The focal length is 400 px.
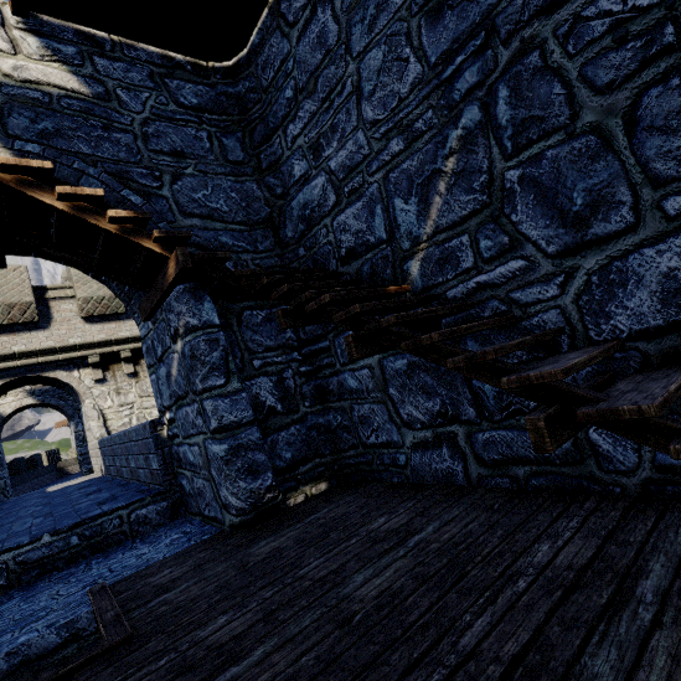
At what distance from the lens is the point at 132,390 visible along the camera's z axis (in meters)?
14.8

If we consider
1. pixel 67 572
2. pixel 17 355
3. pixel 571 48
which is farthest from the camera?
pixel 17 355

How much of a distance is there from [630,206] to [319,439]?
4022 mm

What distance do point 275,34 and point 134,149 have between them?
87.3 inches

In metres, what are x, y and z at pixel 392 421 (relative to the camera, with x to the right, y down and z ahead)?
(0.59, 0.91, 4.43)

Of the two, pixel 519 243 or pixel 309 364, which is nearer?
pixel 519 243

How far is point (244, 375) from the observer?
483 cm

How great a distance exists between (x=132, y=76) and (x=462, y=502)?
598cm

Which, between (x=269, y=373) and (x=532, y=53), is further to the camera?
(x=269, y=373)

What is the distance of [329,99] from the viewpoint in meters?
4.42

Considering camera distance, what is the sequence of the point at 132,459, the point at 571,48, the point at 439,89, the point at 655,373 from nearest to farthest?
the point at 655,373
the point at 571,48
the point at 439,89
the point at 132,459

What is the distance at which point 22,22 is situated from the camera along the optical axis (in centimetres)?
436

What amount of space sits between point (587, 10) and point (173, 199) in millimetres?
4254

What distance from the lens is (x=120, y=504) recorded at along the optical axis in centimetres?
558

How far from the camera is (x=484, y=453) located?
3.55 m

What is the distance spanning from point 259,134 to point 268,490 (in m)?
4.60

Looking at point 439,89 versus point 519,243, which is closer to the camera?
point 519,243

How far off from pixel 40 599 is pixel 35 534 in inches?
61.7

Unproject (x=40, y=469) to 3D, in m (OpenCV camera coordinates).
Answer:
(-17.89, 7.75, 24.06)

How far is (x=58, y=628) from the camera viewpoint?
3.34m

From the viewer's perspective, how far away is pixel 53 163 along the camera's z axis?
4.12 m

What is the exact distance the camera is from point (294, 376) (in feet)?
17.1

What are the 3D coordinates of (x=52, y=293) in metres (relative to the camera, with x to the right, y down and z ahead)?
(-9.66, -1.56, 13.73)
